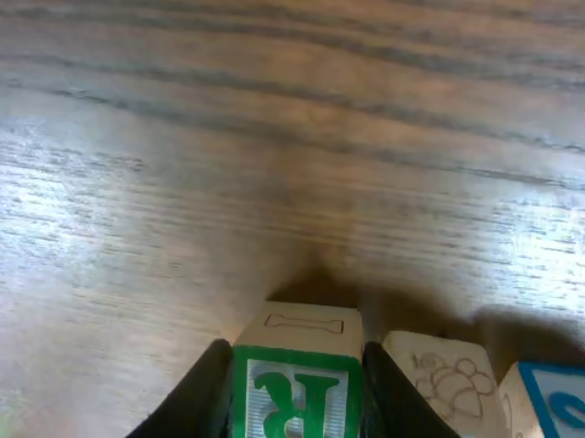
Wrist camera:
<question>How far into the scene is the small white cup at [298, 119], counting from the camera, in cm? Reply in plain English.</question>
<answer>I don't see any small white cup in this image.</answer>
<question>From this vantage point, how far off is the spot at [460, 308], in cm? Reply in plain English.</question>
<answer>11.0 centimeters, roughly.</answer>
